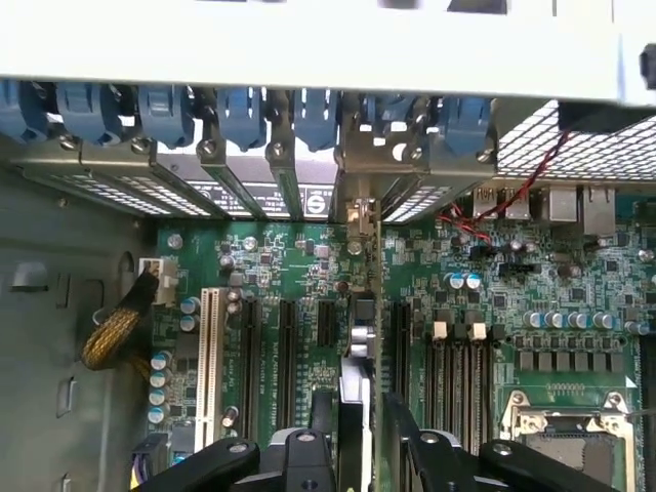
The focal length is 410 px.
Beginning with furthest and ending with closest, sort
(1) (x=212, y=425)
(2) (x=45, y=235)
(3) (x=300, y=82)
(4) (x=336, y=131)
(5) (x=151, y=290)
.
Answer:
(1) (x=212, y=425) > (5) (x=151, y=290) > (2) (x=45, y=235) > (4) (x=336, y=131) > (3) (x=300, y=82)

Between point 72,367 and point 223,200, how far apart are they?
91mm

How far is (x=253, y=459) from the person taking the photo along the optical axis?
86 millimetres

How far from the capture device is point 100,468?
0.18m

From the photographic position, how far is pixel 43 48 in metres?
0.07

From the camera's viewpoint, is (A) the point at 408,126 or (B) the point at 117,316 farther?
(B) the point at 117,316

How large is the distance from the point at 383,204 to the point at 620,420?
0.611 feet

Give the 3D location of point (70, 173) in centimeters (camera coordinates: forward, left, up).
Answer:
(12.5, 8.0, 2.4)

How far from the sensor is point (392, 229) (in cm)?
23.0

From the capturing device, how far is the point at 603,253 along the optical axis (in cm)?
23.2

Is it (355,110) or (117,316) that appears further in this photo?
(117,316)

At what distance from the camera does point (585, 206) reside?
0.665 feet

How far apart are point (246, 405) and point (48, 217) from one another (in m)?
0.13

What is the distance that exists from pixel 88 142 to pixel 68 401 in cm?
10.7

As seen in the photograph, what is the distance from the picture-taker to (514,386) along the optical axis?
22.3 centimetres

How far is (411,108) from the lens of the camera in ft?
0.37

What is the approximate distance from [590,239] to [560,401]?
0.09 metres

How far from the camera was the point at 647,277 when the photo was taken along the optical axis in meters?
0.23

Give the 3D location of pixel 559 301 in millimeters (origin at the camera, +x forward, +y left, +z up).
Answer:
(228, -132, -29)

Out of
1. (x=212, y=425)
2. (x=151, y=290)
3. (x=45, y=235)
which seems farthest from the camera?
(x=212, y=425)

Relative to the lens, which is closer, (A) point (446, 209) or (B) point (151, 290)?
(B) point (151, 290)

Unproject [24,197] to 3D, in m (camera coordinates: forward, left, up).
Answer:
(0.131, 0.100, 0.018)

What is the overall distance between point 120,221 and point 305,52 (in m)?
0.16
